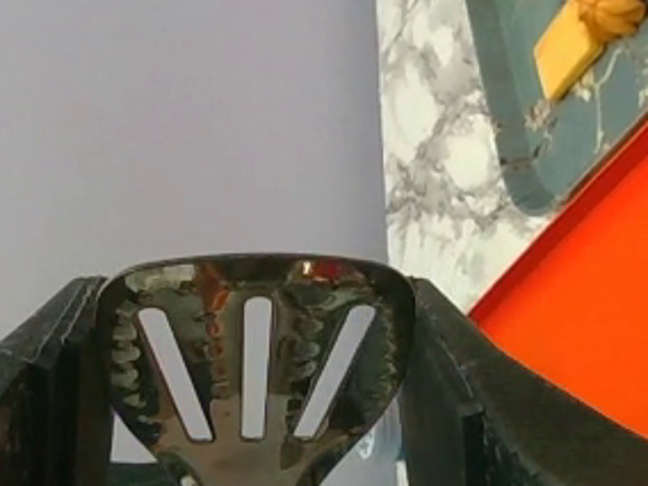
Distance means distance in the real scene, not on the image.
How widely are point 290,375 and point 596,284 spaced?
0.354 metres

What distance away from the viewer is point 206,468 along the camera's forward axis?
0.134m

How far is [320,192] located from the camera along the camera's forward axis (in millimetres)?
844

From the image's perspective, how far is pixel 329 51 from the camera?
867 mm

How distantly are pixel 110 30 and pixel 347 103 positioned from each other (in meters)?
0.236

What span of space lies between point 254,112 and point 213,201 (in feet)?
0.311

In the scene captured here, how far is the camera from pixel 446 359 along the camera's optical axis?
0.105 m

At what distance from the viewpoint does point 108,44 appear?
824 millimetres

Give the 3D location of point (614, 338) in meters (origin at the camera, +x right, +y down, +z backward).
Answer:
(0.141, 0.046, -0.441)

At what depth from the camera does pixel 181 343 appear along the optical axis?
0.429ft

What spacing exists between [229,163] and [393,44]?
0.187m

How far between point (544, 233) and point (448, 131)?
19.3 cm

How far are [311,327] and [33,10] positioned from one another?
2.522ft

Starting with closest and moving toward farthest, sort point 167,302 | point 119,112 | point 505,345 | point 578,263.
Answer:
point 167,302 < point 578,263 < point 505,345 < point 119,112

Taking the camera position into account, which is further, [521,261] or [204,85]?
[204,85]

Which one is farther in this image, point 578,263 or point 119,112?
point 119,112

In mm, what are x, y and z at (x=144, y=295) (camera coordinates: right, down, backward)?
(-26, 8, -130)

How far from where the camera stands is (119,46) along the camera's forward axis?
82.6 cm

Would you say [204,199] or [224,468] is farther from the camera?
[204,199]

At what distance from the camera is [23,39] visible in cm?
80.8

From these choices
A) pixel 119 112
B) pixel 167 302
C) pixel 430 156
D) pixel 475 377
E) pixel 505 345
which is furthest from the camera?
pixel 119 112

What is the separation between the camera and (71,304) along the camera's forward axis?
12.4 cm

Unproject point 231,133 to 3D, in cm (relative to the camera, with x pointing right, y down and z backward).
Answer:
(-8.7, -10.3, -83.5)
